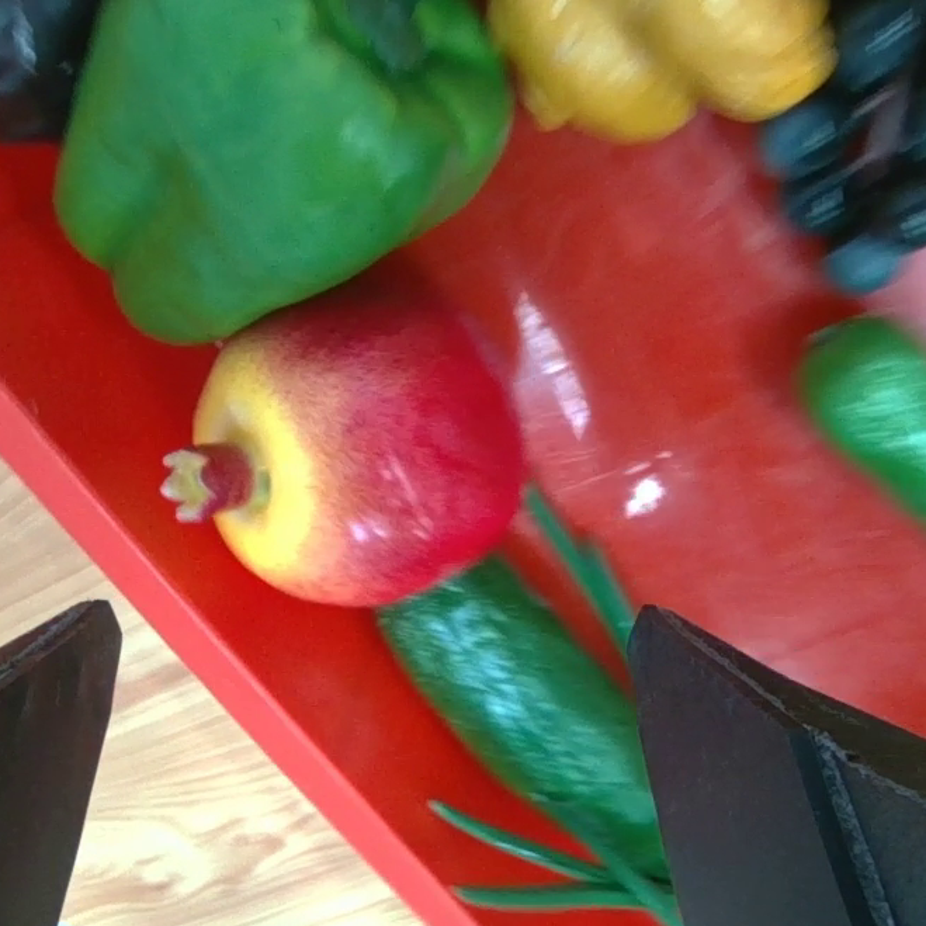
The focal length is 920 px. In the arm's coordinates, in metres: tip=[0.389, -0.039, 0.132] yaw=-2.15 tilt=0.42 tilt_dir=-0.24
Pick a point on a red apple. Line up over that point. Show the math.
Red apple: pixel (377, 453)
Where the gripper would land: (408, 510)
Error right in the image: about -0.006 m
Error up in the image: about 0.011 m
Image right, in the arm's axes = (cos(yaw), sin(yaw)) = (cos(-2.15), sin(-2.15)) = (-0.547, -0.837)
Image up, in the arm's axes = (-sin(yaw), cos(yaw)) = (0.837, -0.547)
Move = error right * image right + error up * image up = -0.006 * (-0.547, -0.837) + 0.011 * (0.837, -0.547) = (0.012, -0.001) m
New position = tip + move = (0.389, -0.039) + (0.012, -0.001) = (0.401, -0.040) m
Length of the move = sqrt(0.012^2 + (-0.001)^2) = 0.012 m
Lined up before the move (within 0.02 m)? 0.012 < 0.02, so yes
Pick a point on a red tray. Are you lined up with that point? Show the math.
Red tray: pixel (101, 527)
Where the gripper would land: (408, 510)
Error right in the image: about -0.065 m
Error up in the image: about -0.007 m
Image right, in the arm's axes = (cos(yaw), sin(yaw)) = (cos(-2.15), sin(-2.15)) = (-0.547, -0.837)
Image up, in the arm's axes = (-sin(yaw), cos(yaw)) = (0.837, -0.547)
Move = error right * image right + error up * image up = -0.065 * (-0.547, -0.837) + (-0.007) * (0.837, -0.547) = (0.030, 0.058) m
New position = tip + move = (0.389, -0.039) + (0.030, 0.058) = (0.419, 0.019) m
Length of the move = sqrt(0.030^2 + 0.058^2) = 0.065 m
Lined up (within 0.02 m)? 0.065 >= 0.02, so no
